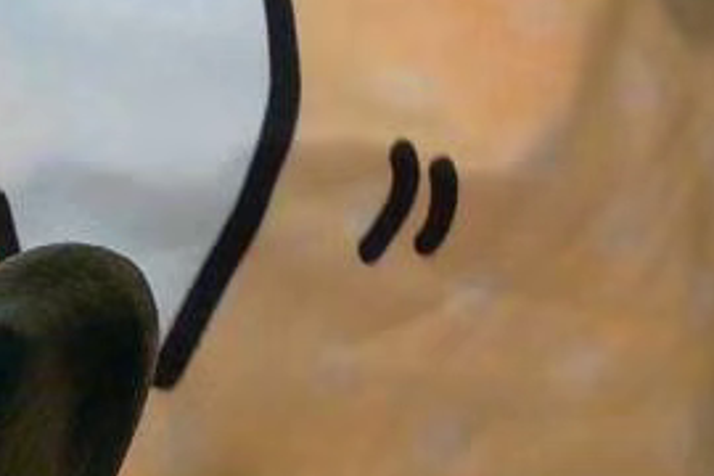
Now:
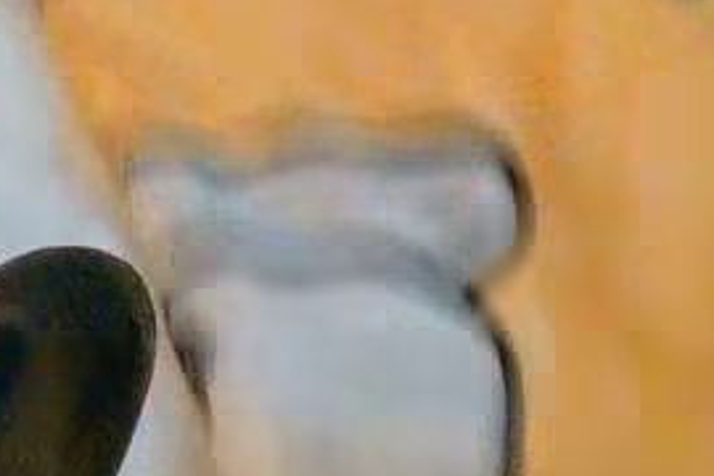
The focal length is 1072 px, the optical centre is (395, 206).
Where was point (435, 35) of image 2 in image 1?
out of view
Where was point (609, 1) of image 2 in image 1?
out of view
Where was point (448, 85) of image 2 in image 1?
out of view
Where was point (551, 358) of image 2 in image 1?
out of view
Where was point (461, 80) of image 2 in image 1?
out of view
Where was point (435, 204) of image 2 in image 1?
out of view
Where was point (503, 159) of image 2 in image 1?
out of view
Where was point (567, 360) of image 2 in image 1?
out of view
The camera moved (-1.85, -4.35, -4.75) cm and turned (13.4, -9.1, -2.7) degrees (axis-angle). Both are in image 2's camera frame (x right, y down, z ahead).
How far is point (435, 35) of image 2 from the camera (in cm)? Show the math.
Match in image 1: out of view, so can't triangulate
Estimated depth ≈ 31.6 cm
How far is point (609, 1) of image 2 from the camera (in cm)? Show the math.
Match in image 1: out of view, so can't triangulate
Estimated depth ≈ 31.0 cm
